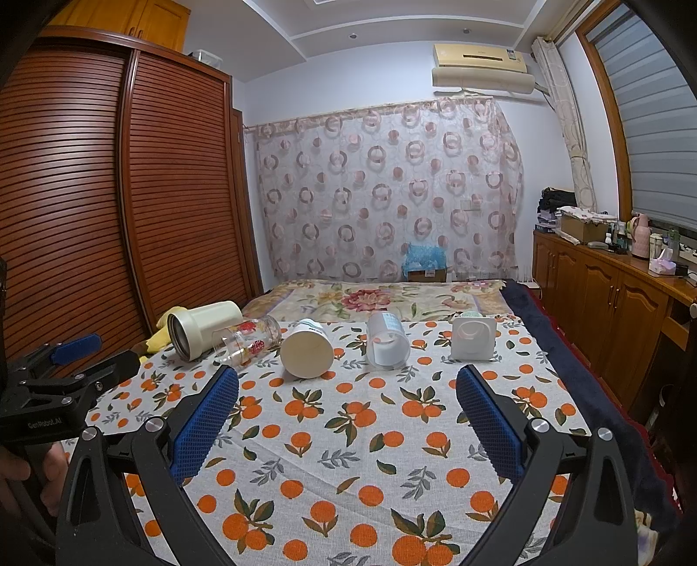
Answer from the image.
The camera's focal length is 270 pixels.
- Of the white paper cup at pixel 307,350 and the cream steel-lined tumbler at pixel 200,328, which sits deeper in the scene?
- the cream steel-lined tumbler
- Of the frosted plastic cup at pixel 387,339 and the point at 285,443, which sits deeper in the scene?
- the frosted plastic cup at pixel 387,339
- Of the white square-based cup at pixel 472,337 and the point at 190,178, which sits deeper in the scene?
- the point at 190,178
